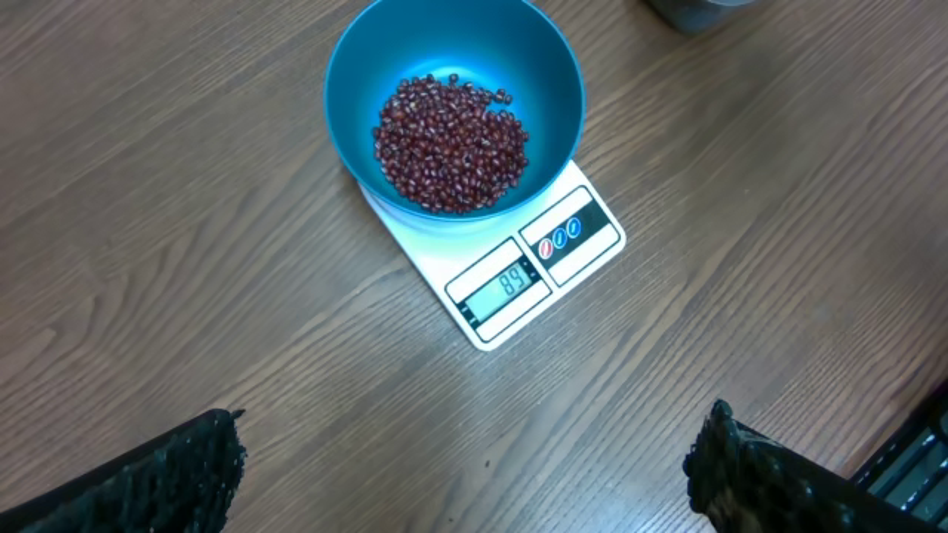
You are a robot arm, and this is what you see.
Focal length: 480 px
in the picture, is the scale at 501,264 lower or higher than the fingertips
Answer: In the picture, the scale at 501,264 appears higher than the fingertips.
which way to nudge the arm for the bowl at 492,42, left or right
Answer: Right, as far as I can tell.
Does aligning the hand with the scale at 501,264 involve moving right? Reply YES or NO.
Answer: YES.
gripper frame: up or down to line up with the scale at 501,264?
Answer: You'd move down.
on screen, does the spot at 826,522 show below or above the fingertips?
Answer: In the picture, the spot at 826,522 is below the fingertips.
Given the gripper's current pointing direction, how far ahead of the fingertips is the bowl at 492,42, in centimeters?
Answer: Close to 32 cm.
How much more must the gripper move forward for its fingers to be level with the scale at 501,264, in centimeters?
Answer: 27 cm.
